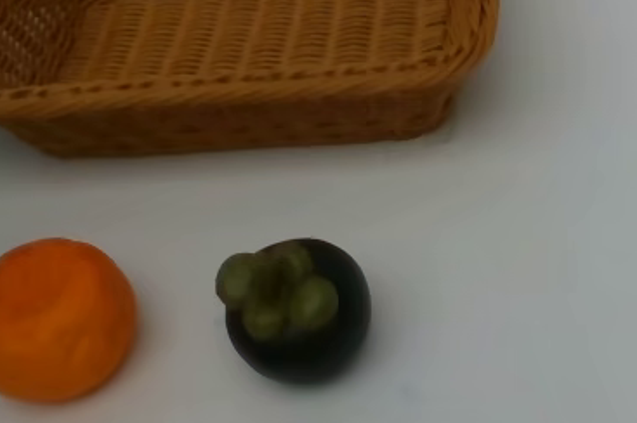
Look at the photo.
The mangosteen at (295, 299) lies at roughly 16.6 in from the camera.
In reality, the mangosteen at (295, 299) is 2.3 in wide.
In this image, the depth of the orange-tan basket at (320, 11) is roughly 25.8 in.
